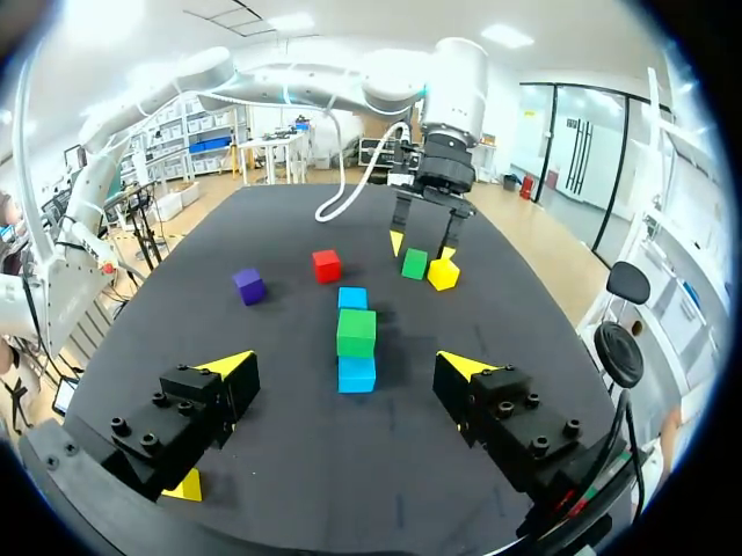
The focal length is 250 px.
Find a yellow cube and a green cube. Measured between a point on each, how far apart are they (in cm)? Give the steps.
Yellow cube: at (444, 272), depth ≈ 30.7 cm
Green cube: at (356, 324), depth ≈ 19.2 cm
Gap in the image plane ≈ 12.2 cm
Depth gap = 30.7 − 19.2 = 11.5 cm
Distance = √(gap in the image plane² + depth gap²) = √(12.2² + 11.5²) = 16.8 cm
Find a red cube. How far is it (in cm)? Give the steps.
Location: (326, 260)
Edges: (325, 250), (329, 281)
Apparent size = √((329 − 325)² + (281 − 250)²) = 31 px
Actual size ≈ 4.1 cm
Distance = focal length × actual size / apparent size = 250 × 4.1 / 31 = 33.1 cm
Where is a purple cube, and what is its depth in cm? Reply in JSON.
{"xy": [251, 286], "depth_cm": 27.3}
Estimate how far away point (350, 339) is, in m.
0.185
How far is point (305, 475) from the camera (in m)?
0.134
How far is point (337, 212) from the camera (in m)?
0.477
